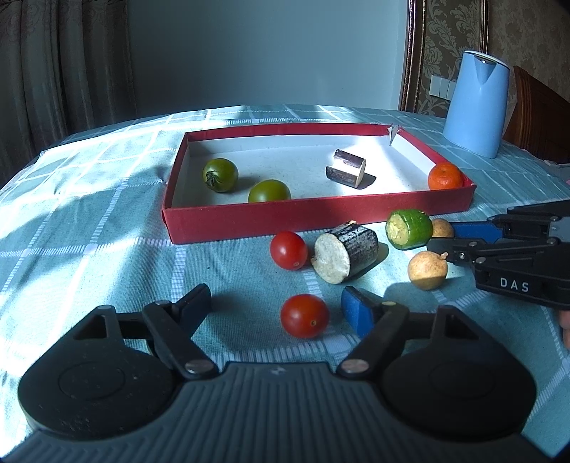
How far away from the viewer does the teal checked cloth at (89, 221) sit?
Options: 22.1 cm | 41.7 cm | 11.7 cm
22.1 cm
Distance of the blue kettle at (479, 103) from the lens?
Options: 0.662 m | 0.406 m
0.406 m
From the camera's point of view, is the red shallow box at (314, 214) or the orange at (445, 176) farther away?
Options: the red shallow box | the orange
the orange
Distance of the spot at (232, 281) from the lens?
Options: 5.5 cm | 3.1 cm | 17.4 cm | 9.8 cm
17.4 cm
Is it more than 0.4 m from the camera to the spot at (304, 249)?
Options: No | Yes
No
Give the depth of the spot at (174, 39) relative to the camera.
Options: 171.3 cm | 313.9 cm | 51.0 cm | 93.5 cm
93.5 cm
